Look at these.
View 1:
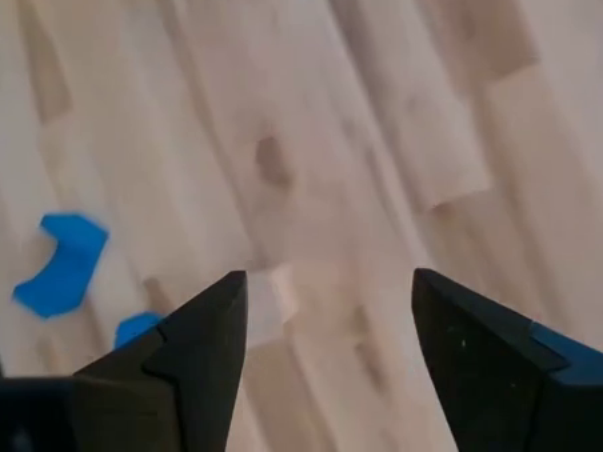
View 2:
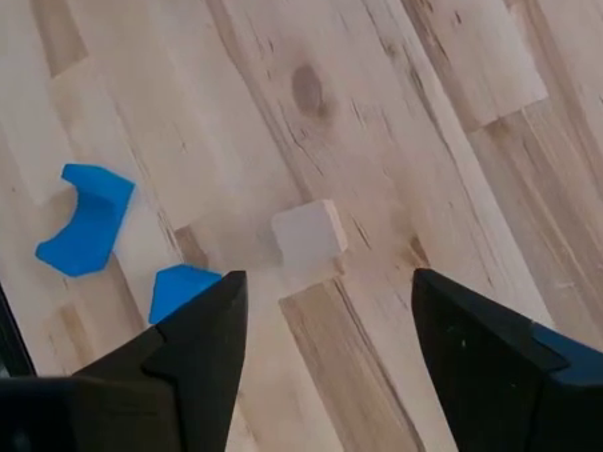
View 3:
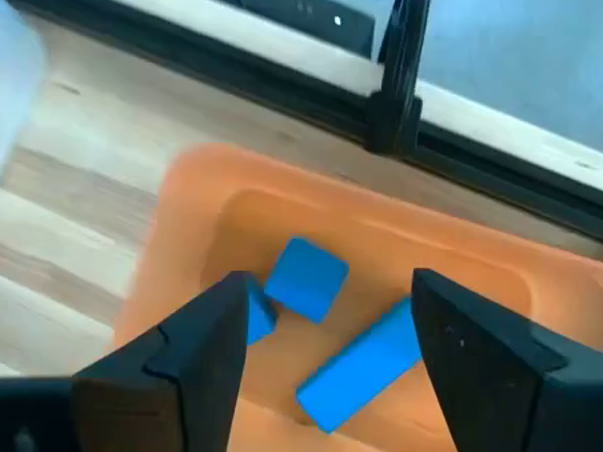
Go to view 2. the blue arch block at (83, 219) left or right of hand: Left.
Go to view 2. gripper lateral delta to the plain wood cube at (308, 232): Left by 3 millimetres.
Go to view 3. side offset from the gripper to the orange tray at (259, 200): Left by 29 millimetres.
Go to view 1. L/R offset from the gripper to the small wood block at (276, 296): Left by 20 millimetres.
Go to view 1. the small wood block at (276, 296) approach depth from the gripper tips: 104 millimetres.
